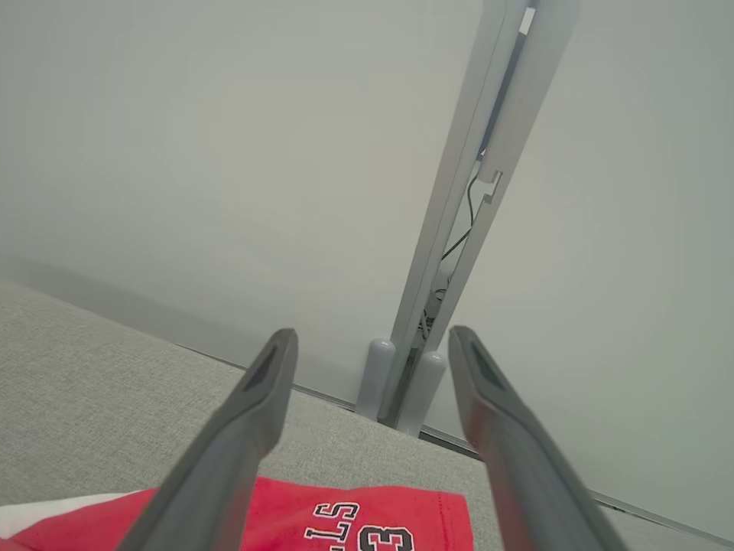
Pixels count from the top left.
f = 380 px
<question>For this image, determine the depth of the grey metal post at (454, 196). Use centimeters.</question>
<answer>Close to 39.8 cm.</answer>
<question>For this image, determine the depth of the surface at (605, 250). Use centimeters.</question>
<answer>Close to 38.0 cm.</answer>
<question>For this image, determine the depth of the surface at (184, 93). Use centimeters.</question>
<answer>Close to 40.4 cm.</answer>
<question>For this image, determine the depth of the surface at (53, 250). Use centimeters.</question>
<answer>Close to 58.1 cm.</answer>
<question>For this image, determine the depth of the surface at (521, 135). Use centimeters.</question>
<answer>Close to 35.2 cm.</answer>
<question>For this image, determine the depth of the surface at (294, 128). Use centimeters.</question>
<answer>Close to 39.7 cm.</answer>
